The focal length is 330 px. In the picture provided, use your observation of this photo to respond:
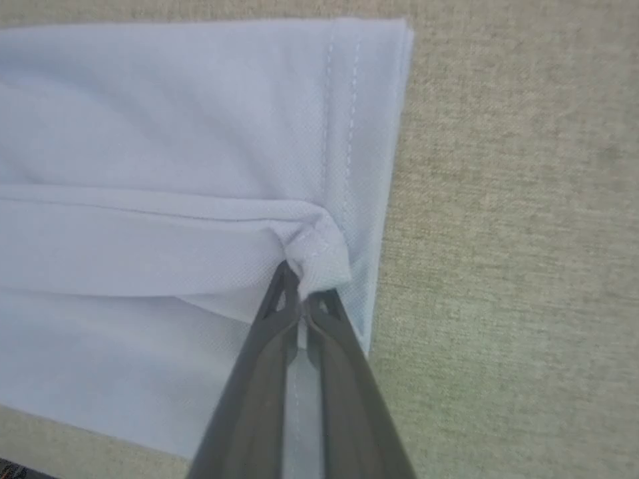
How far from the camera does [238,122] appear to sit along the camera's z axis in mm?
95

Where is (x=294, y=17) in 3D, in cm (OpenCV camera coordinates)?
(-0.7, -6.5, 9.4)

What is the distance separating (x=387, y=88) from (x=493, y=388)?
9.3 cm

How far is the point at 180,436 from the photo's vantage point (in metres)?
0.116

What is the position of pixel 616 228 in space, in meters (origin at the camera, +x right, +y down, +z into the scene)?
(0.081, -0.003, 0.094)

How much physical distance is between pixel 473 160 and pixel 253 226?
0.065 m

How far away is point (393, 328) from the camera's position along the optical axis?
0.338 ft

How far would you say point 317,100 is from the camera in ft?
0.307

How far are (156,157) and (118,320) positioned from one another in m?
0.061

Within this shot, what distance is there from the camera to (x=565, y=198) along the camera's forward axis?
9.4 cm

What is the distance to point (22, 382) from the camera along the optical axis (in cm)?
12.2

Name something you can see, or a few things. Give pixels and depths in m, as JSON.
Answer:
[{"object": "stitched hem", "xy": [367, 133], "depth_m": 0.094}]

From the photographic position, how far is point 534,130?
9.3cm

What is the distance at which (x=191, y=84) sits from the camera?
0.308 feet

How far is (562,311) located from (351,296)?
59 millimetres
